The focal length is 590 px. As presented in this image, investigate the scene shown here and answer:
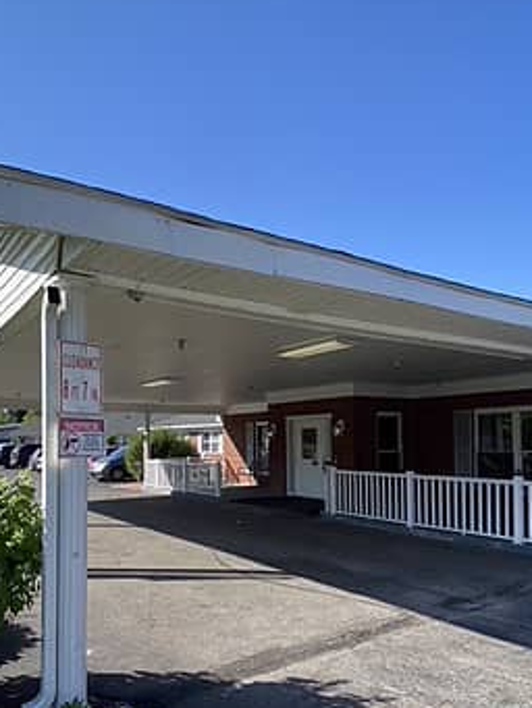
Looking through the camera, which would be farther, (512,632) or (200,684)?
(512,632)

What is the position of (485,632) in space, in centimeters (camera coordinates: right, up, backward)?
(201, -258, -534)

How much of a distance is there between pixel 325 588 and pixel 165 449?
16.1 metres

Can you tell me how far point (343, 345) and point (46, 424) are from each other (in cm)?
585

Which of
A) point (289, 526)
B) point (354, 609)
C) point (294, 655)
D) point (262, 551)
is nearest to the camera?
point (294, 655)

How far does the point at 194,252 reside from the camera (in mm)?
4129

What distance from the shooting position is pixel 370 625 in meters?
5.48

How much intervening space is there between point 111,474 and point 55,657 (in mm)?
22154

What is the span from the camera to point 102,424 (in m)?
3.76

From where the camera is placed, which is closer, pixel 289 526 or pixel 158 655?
pixel 158 655

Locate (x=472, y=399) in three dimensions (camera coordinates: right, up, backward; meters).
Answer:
(4.64, -1.12, -13.85)

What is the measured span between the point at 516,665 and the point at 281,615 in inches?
87.6

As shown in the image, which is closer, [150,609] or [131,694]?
[131,694]

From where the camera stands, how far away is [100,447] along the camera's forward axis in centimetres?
367

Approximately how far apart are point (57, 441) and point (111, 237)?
1.32 metres

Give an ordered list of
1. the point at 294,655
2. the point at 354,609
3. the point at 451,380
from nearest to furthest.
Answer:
1. the point at 294,655
2. the point at 354,609
3. the point at 451,380

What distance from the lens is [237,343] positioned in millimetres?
8753

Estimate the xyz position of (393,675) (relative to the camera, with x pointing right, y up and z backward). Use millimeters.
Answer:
(961, -2435, -4268)

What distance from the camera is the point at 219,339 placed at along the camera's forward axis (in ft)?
27.5

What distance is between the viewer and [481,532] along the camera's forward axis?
10.00 metres

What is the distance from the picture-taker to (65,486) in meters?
3.66

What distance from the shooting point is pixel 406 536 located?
10.4 m

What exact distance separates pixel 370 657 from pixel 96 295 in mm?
3916
